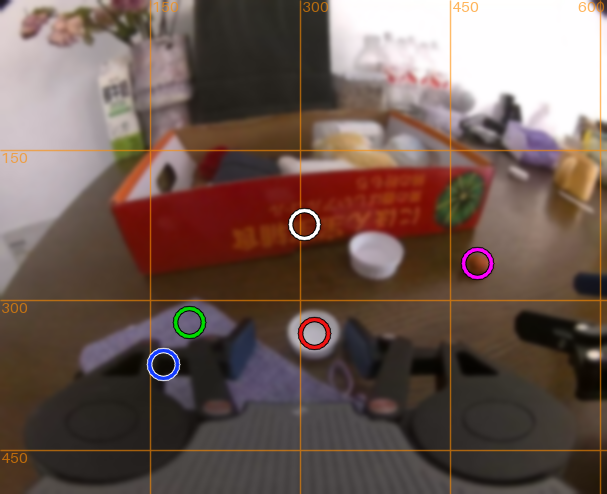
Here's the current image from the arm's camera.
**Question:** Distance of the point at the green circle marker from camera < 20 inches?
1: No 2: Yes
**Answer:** 2

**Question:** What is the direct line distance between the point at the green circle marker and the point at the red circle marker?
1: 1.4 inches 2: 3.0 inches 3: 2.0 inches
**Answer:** 2

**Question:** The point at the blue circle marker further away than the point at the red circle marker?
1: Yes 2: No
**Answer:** 2

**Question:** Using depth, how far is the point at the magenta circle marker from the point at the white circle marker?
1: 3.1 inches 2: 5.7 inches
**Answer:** 2

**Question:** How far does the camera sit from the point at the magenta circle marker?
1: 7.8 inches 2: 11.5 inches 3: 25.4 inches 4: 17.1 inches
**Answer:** 1

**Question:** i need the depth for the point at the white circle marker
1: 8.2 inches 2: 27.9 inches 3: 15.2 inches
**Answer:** 1

